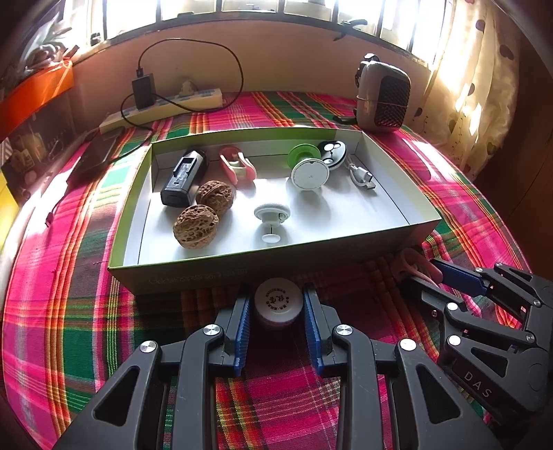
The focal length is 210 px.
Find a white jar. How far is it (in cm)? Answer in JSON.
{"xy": [278, 300], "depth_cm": 11.0}
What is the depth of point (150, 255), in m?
0.14
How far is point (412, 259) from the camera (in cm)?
13.9
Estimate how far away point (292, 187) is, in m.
0.20
